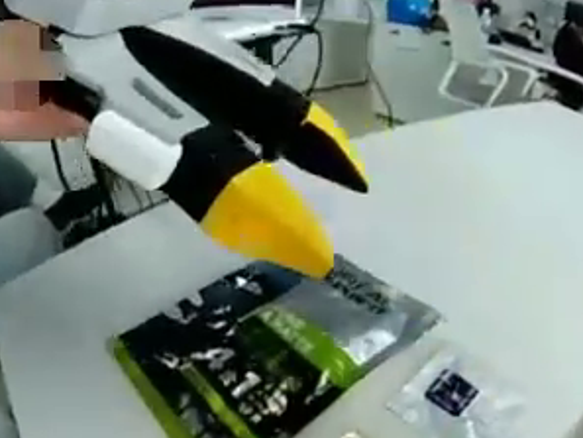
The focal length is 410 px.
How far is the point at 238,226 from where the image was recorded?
0.140 metres

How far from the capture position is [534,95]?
215.1cm

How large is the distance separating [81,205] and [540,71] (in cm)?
245.8

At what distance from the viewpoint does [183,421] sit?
0.172 metres

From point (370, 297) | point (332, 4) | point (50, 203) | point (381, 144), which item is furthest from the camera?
point (332, 4)

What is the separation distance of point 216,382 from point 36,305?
0.521 feet

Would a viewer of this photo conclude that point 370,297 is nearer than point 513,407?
No

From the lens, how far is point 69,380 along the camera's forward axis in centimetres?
19.5

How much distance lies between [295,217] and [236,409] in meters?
0.100

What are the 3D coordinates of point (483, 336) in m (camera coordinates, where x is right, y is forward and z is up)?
(0.113, 0.217, -0.062)

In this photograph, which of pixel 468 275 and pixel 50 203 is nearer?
pixel 468 275

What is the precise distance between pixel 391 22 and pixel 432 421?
2976 millimetres

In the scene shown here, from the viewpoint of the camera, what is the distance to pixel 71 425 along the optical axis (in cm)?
17.0

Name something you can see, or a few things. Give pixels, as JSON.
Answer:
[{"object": "small clear sachet", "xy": [456, 395]}]

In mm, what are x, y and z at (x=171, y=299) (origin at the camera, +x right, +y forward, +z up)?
(-75, 249, -49)

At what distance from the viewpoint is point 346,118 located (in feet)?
9.518

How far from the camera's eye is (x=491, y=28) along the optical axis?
7.331 ft

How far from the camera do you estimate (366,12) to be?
2.735 meters
